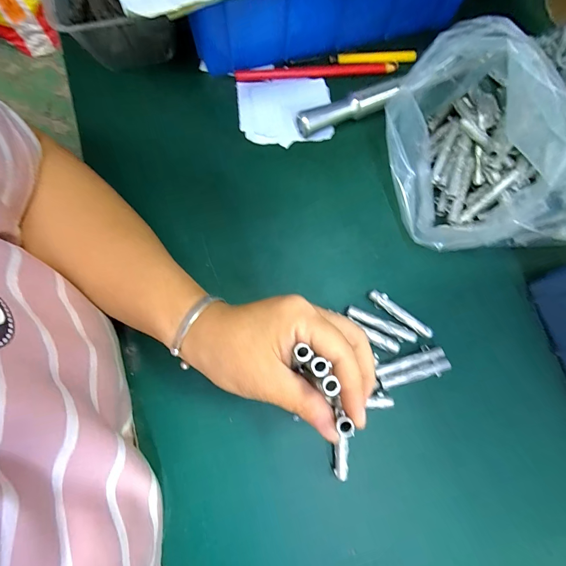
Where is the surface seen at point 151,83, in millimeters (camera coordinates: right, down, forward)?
(-137, -207, 329)

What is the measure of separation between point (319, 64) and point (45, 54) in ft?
5.414

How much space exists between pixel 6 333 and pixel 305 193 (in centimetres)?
24.4

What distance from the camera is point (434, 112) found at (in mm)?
311

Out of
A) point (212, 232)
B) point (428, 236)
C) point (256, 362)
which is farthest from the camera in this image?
point (212, 232)

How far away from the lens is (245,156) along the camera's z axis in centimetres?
31.1

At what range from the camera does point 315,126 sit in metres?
0.303

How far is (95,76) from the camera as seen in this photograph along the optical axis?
1.025 ft

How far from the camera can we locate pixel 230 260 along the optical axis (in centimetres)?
29.3

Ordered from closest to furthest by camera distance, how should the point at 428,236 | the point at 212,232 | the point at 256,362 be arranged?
the point at 256,362, the point at 428,236, the point at 212,232

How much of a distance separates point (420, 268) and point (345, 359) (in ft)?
0.510

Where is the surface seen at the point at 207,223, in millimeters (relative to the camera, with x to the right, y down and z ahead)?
(-73, -58, 307)

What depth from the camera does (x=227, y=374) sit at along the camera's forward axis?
0.185 meters

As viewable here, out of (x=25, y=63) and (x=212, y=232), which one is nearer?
(x=212, y=232)

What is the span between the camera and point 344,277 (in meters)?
0.285

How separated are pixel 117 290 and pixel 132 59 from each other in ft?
0.852

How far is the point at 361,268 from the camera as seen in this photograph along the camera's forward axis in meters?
0.288

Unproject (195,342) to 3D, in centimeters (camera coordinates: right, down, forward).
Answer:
(-5.3, 3.6, 19.2)

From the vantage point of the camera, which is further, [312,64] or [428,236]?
[312,64]

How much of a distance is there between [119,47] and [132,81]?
0.107 ft

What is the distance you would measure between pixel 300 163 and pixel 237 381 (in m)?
0.221

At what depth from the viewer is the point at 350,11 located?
11.80 inches

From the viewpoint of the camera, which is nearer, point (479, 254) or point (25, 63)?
point (479, 254)
